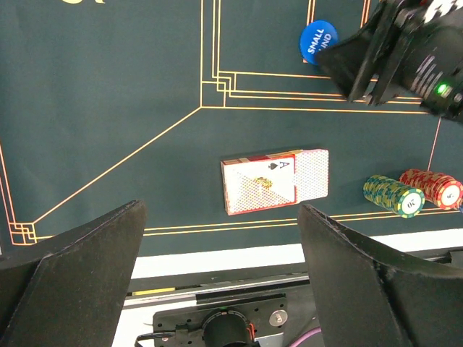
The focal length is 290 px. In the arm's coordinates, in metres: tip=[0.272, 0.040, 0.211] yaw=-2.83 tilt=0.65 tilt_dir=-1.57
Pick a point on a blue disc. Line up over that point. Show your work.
Blue disc: pixel (319, 35)
Spot straight below the gripper: (189, 146)
Offset right in the picture ≈ 0.150 m
Offset up in the picture ≈ 0.128 m
Picture right, in the arm's axes = (cos(yaw), sin(yaw)) = (cos(-2.83), sin(-2.83)) = (-0.952, -0.307)
Picture up, in the arm's axes = (-sin(yaw), cos(yaw)) = (0.307, -0.952)
Move = offset right × picture right + offset up × picture up = 0.150 × (-0.952, -0.307) + 0.128 × (0.307, -0.952) = (-0.104, -0.168) m
Goal = tip + move = (0.272, 0.040) + (-0.104, -0.168) = (0.168, -0.128) m
Distance to move = √((-0.104)² + (-0.168)²) = 0.198 m
Lined up before moving (within 0.02 m)? 0.198 ≥ 0.02, so no
